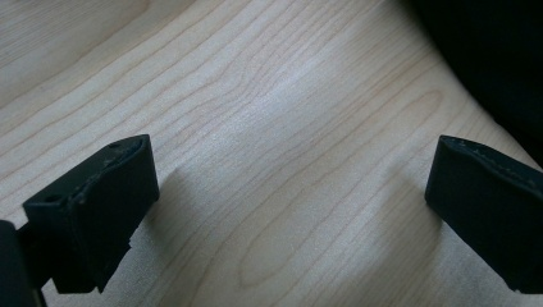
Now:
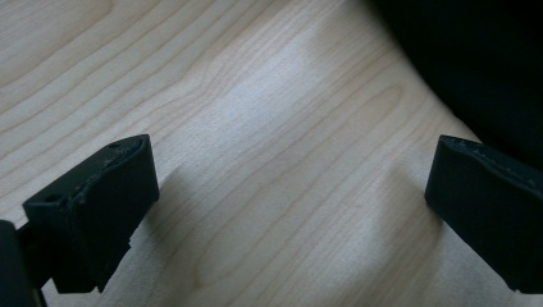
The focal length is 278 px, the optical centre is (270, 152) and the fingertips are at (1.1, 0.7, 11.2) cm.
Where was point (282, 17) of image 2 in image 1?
[319, 18]
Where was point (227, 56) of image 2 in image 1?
[265, 57]
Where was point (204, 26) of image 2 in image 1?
[241, 25]
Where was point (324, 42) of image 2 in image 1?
[362, 45]
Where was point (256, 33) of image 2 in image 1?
[294, 34]
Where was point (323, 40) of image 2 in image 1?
[361, 42]
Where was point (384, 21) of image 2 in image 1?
[422, 24]
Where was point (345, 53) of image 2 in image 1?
[383, 56]
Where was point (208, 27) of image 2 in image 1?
[245, 26]
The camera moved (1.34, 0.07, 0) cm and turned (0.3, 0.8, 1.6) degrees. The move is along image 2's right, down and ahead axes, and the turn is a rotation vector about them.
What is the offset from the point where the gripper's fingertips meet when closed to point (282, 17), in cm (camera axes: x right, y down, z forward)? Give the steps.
In image 1: (319, 18)
Lens distortion: small
Without the rotation = (319, 18) rotated by (-0.3, -0.8, -1.6) degrees = (311, 19)
Shift in x = 311 - 282 = 29 px
Pixels from centre = 311 - 270 = 41 px
Depth = (focal length * move right - pixels from centre * move ahead) / shift = (278 * 1.34 - 41 * 0) / 29 = (372.52 - 0) / 29 = 372.52 / 29 = 12.8 cm
Right of the camera = (x - centre x) * depth / focal length = (282 - 270) * 12.8 / 278 = 0.6 cm
Down from the camera = (y - centre y) * depth / focal length = (17 - 152) * 12.8 / 278 = -6.2 cm
From the fingertips = (right, down, depth) - fingertips = (0.6, -6.2, 12.8) - (1.1, 0.7, 11.2) = (-0.5, -6.9, 1.6) cm
Would the fingertips close on that exact spot? no
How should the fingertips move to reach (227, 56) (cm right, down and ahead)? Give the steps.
In image 1: (265, 57)
Lens distortion: small
Without the rotation = (265, 57) rotated by (-0.3, -0.8, -1.6) degrees = (259, 59)
Shift in x = 259 - 227 = 32 px
Pixels from centre = 259 - 270 = -11 px
Depth = (focal length * move right - pixels from centre * move ahead) / shift = (278 * 1.34 - (-11) * 0) / 32 = (372.52 - 0) / 32 = 372.52 / 32 = 11.6 cm
Right of the camera = (x - centre x) * depth / focal length = (227 - 270) * 11.6 / 278 = -1.8 cm
Down from the camera = (y - centre y) * depth / focal length = (56 - 152) * 11.6 / 278 = -4.0 cm
From the fingertips = (right, down, depth) - fingertips = (-1.8, -4.0, 11.6) - (1.1, 0.7, 11.2) = (-2.9, -4.7, 0.4) cm
Would the fingertips close on that exact spot? no
